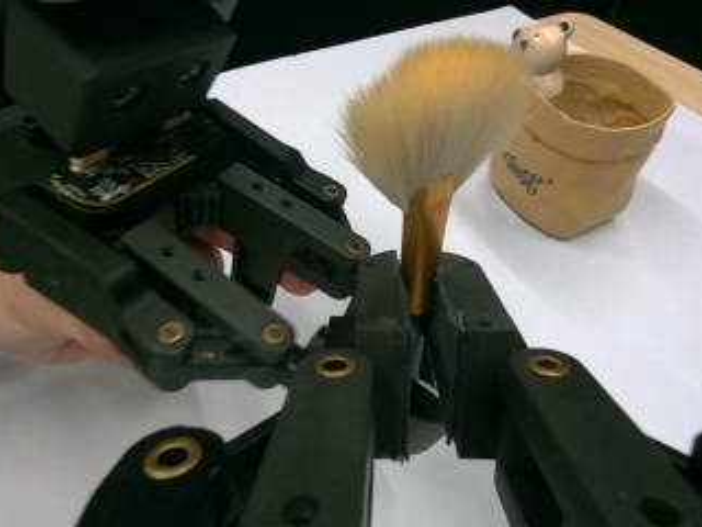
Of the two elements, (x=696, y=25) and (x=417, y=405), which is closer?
(x=417, y=405)

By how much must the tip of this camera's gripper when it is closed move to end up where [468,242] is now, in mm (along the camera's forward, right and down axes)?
(163, 54, -18)

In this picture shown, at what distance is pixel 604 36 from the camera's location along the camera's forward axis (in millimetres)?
476

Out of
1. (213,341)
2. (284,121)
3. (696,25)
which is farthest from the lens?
(696,25)

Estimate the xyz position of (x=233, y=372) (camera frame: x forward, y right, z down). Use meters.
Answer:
(0.122, -0.029, 0.027)

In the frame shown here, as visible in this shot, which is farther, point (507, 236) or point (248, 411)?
point (507, 236)

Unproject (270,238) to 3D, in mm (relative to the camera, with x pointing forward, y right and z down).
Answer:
(152, -25, -8)

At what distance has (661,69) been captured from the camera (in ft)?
1.414

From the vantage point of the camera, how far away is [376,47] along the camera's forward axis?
1.437 feet

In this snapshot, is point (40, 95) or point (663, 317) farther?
point (663, 317)

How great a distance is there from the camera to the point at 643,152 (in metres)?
0.231

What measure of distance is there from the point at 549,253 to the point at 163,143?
0.692ft

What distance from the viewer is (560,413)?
5.9 cm

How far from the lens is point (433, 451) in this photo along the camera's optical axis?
0.651 feet

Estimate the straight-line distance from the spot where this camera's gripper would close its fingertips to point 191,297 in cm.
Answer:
5.4

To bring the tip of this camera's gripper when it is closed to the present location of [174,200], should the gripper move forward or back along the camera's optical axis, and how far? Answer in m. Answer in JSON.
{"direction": "forward", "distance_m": 0.033}

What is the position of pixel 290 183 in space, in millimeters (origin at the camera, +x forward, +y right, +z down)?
(157, -19, -26)

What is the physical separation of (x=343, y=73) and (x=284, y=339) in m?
0.342

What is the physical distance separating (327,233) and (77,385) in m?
0.162

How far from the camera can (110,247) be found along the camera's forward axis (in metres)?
0.124

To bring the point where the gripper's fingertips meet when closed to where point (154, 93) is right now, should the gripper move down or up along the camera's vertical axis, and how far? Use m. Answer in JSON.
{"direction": "up", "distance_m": 0.053}

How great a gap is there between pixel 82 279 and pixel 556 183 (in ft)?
0.728

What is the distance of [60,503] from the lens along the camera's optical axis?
7.70 inches

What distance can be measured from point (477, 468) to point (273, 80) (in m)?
0.341

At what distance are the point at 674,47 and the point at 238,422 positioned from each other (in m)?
1.567

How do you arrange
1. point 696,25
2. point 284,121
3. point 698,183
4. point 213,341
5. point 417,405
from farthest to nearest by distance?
point 696,25
point 284,121
point 698,183
point 213,341
point 417,405

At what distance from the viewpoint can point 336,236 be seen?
14.5 centimetres
